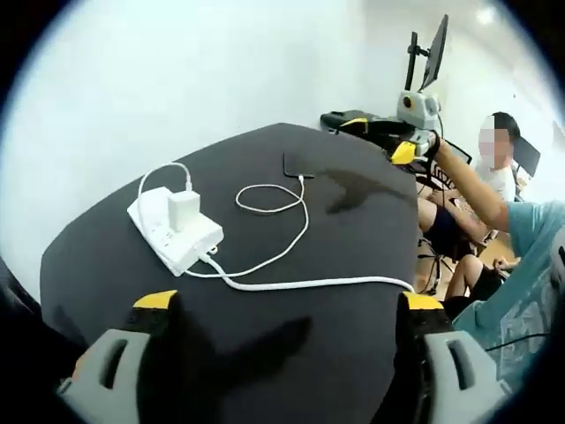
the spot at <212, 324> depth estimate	7.0in
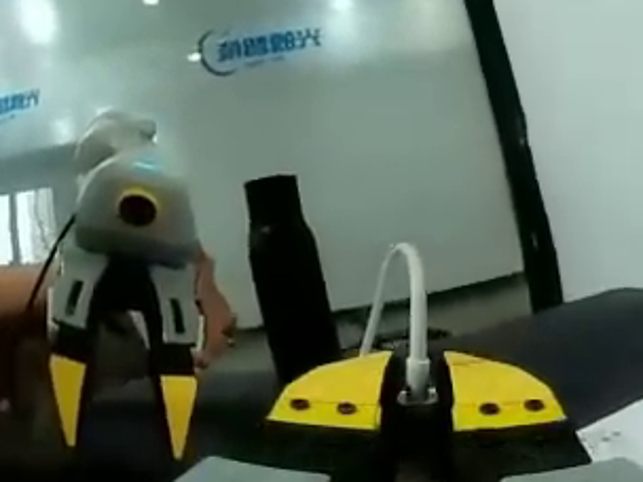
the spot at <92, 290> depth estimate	9.6in
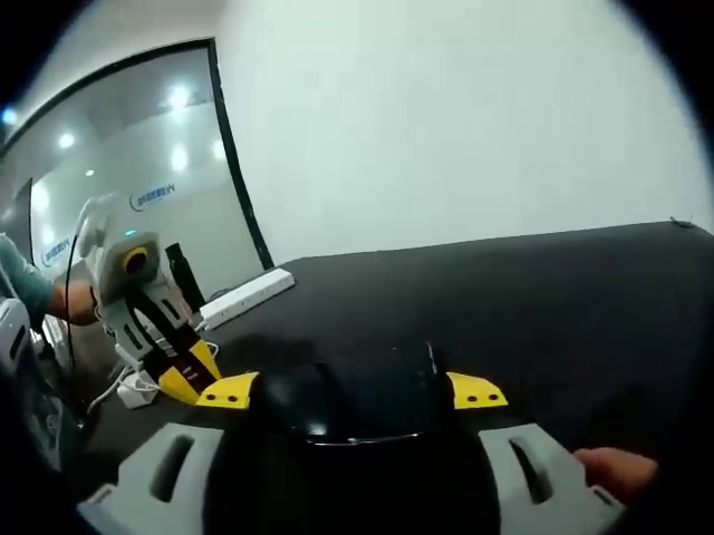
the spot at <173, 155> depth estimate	31.2in
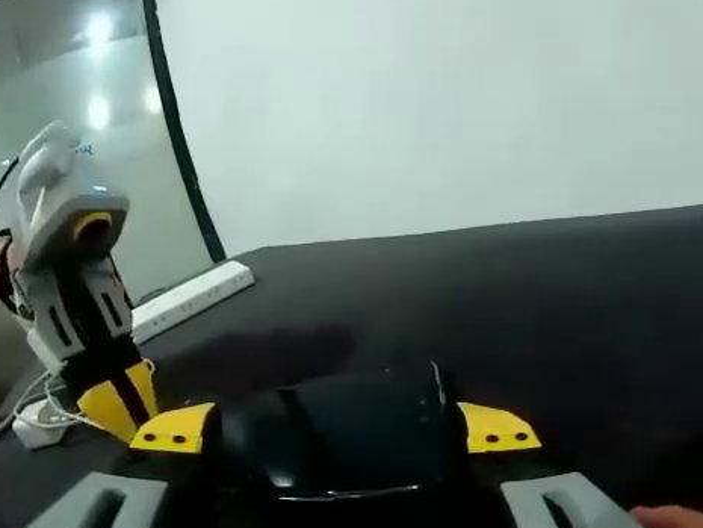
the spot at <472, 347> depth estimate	6.2in
